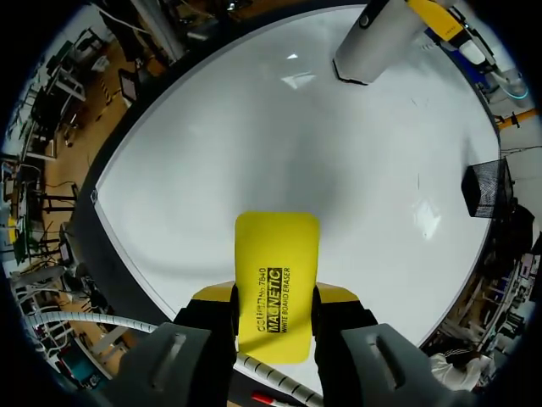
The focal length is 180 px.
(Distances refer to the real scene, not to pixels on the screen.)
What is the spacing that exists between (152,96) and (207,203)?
18.6cm

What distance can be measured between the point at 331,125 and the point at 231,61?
15.4 centimetres

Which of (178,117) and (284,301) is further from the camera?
(178,117)

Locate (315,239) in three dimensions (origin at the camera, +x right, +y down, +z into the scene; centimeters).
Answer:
(2.3, 1.9, 10.1)

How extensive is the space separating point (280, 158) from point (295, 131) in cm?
3.4

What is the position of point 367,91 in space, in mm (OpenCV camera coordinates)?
(118, -147, 170)

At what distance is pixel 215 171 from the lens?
0.557 feet

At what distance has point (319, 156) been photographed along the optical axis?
0.170 m

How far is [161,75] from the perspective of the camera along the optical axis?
0.170m

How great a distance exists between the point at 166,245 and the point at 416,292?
32.9cm

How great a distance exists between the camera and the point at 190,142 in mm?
169

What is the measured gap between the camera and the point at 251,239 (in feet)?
0.311

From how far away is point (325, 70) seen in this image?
170 millimetres

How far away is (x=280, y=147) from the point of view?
0.558 feet

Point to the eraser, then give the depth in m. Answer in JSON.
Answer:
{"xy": [277, 264], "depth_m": 0.098}

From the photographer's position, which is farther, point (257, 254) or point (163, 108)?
point (163, 108)

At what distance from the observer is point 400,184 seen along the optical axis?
0.560 feet
